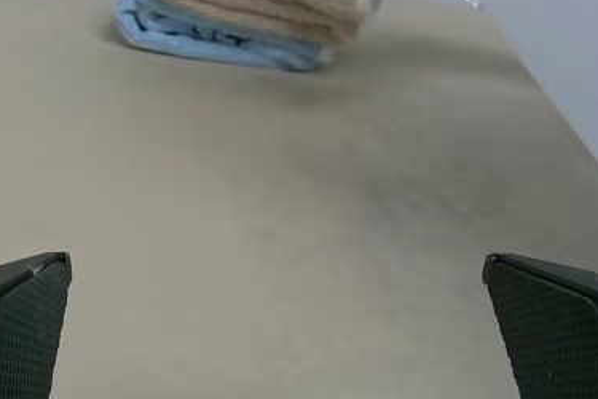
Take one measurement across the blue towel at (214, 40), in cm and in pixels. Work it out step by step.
True size ~ 14.4 cm
Endpoints: (116, 7), (303, 71)
Size in the image = sqrt((303 - 116)**2 + (71 - 7)**2) = 198 px
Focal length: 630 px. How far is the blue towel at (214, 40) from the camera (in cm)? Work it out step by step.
Distance = focal length * true size / size in the image = 630 * 14.4 / 198 = 45.8 cm
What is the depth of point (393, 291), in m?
0.246
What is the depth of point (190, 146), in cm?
33.0
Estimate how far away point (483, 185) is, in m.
0.334
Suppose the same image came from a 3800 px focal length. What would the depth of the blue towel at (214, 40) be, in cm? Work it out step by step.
Distance = focal length * true size / size in the image = 3800 * 14.4 / 198 = 276.4 cm
